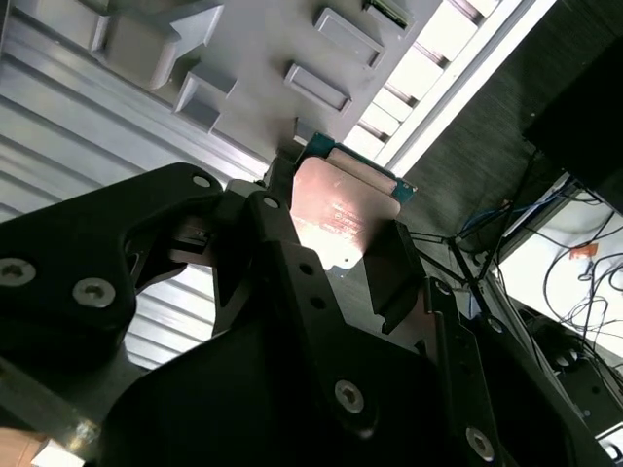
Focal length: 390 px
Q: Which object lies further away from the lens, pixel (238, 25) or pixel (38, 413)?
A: Pixel (238, 25).
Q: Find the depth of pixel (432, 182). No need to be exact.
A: Approx. 131 cm.
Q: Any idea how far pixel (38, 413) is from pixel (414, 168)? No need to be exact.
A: Approx. 131 cm.
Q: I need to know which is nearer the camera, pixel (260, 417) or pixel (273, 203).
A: Pixel (260, 417).
